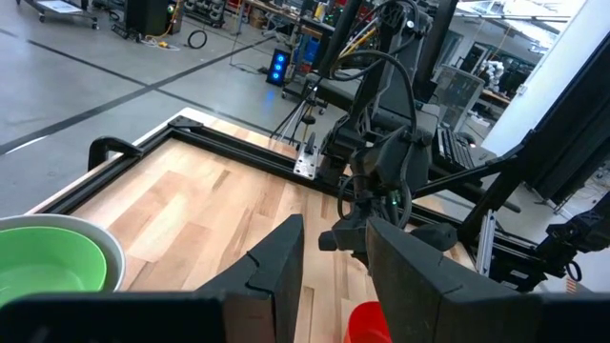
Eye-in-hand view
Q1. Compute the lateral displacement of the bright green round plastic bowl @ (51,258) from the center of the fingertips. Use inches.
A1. left 11.1 inches

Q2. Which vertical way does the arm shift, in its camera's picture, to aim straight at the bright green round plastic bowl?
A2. down

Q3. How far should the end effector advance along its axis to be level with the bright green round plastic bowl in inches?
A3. 6.9 inches

